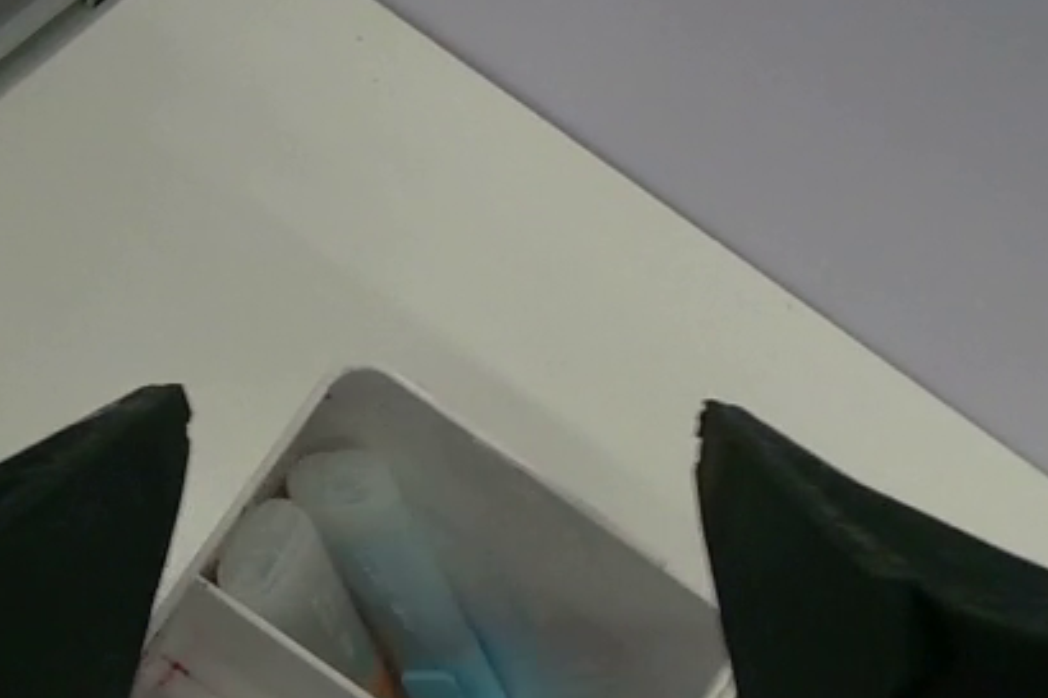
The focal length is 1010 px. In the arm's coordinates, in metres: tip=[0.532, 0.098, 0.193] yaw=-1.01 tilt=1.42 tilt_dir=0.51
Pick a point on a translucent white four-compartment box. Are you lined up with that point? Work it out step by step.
Translucent white four-compartment box: pixel (581, 584)
Where the gripper would land if lowered straight down: (333, 548)
Error right in the image ~ 0.048 m
Error up in the image ~ -0.006 m
Image right, in the arm's axes = (cos(yaw), sin(yaw)) = (cos(-1.01), sin(-1.01)) = (0.532, -0.847)
Image up, in the arm's axes = (-sin(yaw), cos(yaw)) = (0.847, 0.532)
Move = error right * image right + error up * image up = 0.048 * (0.532, -0.847) + (-0.006) * (0.847, 0.532) = (0.020, -0.044) m
Goal = tip + move = (0.532, 0.098) + (0.020, -0.044) = (0.552, 0.054) m
Length of the move = sqrt(0.020**2 + (-0.044)**2) = 0.048 m
Lined up (within 0.02 m)? 0.048 >= 0.02, so no
